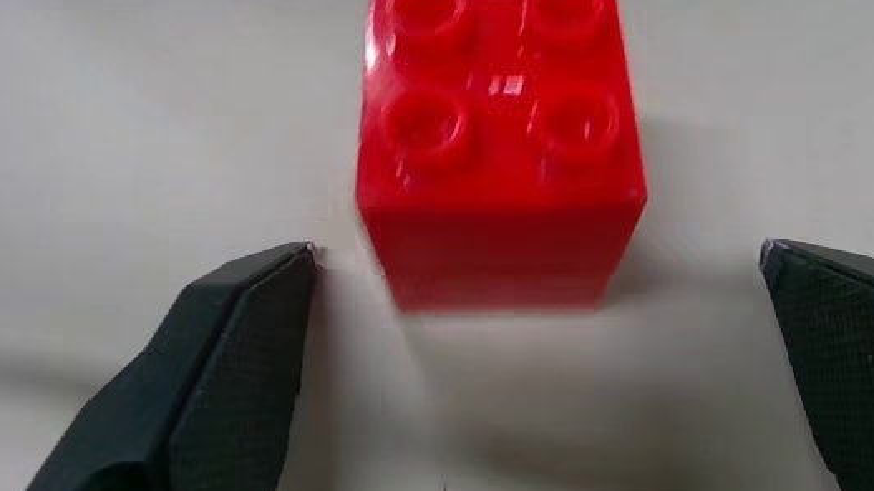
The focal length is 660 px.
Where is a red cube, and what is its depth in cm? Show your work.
Location: (500, 186)
Edge pixels: (359, 146), (636, 142)
Apparent span = √((636 − 359)² + (146 − 142)²) = 277 px
Real span ≈ 3.3 cm
Depth = focal length × real span ÷ apparent span = 660 × 3.3 ÷ 277 = 7.9 cm
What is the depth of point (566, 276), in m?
0.09
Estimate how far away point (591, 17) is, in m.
0.08
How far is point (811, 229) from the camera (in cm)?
10.6
